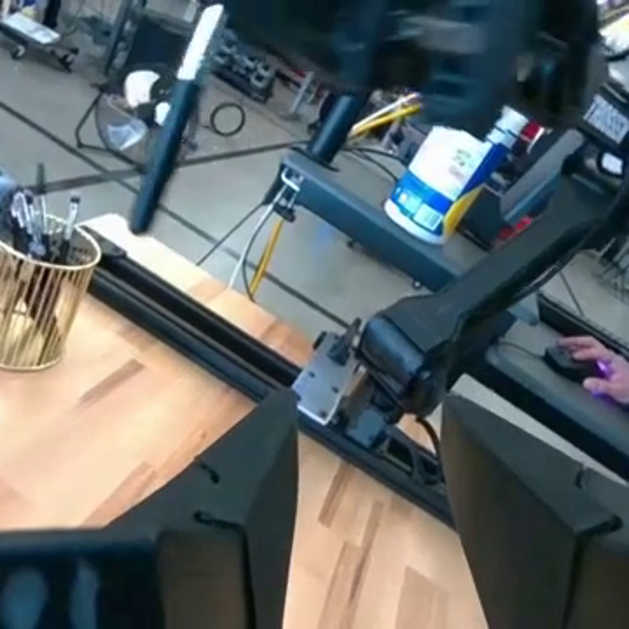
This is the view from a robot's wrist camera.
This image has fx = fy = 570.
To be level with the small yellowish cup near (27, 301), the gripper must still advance 30.5 centimetres.
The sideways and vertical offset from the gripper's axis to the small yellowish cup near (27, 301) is 23.6 centimetres to the left and 7.6 centimetres down.
